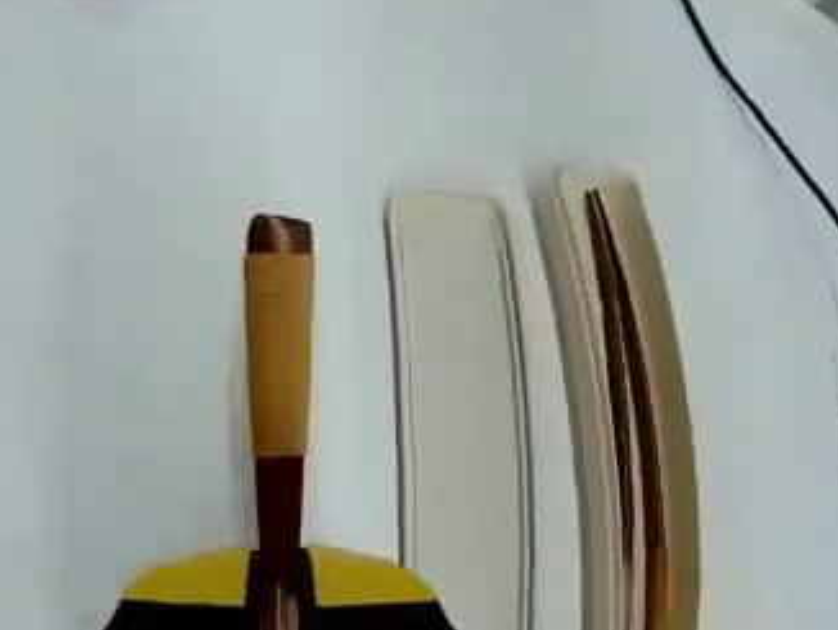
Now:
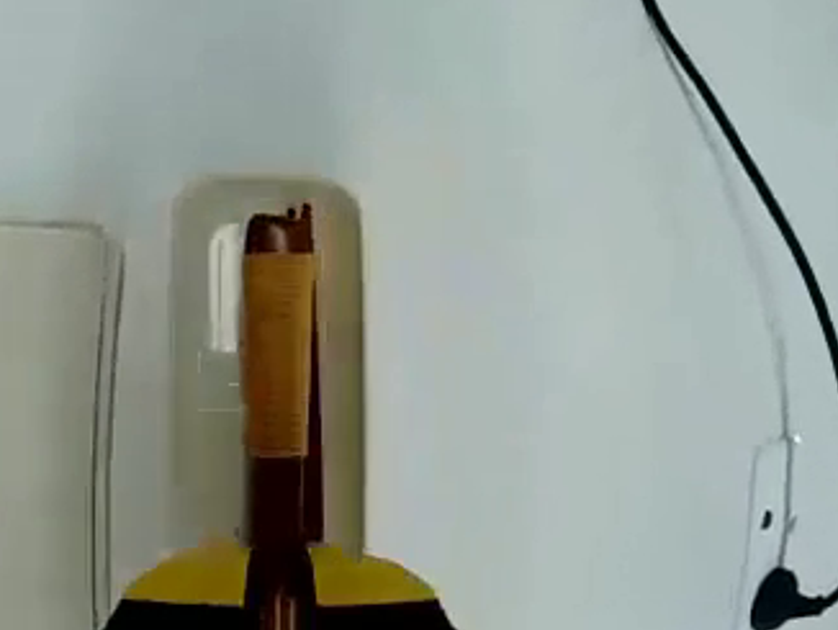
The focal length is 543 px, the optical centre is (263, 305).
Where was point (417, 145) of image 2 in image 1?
[628, 156]
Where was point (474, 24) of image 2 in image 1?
[629, 78]
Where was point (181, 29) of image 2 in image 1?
[484, 77]
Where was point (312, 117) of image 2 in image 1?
[575, 138]
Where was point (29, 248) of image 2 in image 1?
[446, 217]
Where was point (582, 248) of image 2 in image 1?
[713, 213]
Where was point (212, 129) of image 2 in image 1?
[529, 144]
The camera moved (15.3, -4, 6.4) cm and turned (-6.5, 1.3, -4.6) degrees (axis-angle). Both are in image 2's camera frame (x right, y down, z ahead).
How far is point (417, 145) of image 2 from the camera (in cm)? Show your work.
In image 1: (628, 156)
Lens distortion: too large to triangulate
Depth by eye: about 17.8 cm
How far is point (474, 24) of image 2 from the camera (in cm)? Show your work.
In image 1: (629, 78)
Lens distortion: too large to triangulate
Depth by eye: about 19.1 cm
